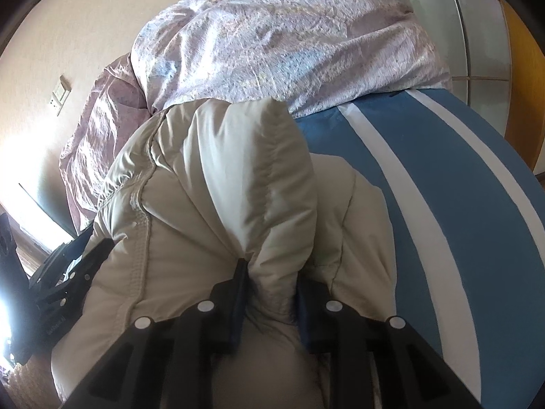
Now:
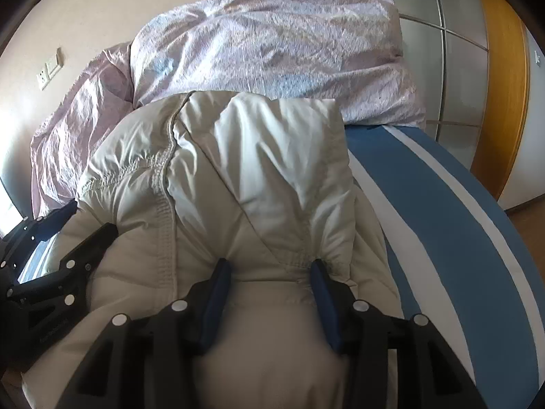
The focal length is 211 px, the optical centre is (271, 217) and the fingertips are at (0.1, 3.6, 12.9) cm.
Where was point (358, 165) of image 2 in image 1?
[379, 139]
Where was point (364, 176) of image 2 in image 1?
[385, 153]
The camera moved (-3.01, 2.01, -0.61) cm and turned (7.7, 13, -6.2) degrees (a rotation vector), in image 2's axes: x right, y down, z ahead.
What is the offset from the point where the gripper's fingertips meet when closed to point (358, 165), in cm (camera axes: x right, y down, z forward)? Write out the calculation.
Match in image 1: (379, 139)
Lens distortion: too large to triangulate
Depth by eye ~ 25.6 cm
Right of the camera ~ 11.4 cm
Down from the camera ~ -6.8 cm
From the fingertips = (right, down, depth) - fingertips = (11.4, -6.8, 25.6) - (0.1, 3.6, 12.9) = (11.3, -10.4, 12.7) cm
Between the fingers? no
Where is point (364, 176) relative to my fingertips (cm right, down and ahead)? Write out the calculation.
Match in image 1: (385, 153)
Lens distortion: too large to triangulate
Depth by eye ~ 23.7 cm
Right of the camera ~ 11.3 cm
Down from the camera ~ -4.9 cm
From the fingertips = (right, down, depth) - fingertips = (11.3, -4.9, 23.7) - (0.1, 3.6, 12.9) = (11.2, -8.5, 10.8) cm
Between the fingers? no
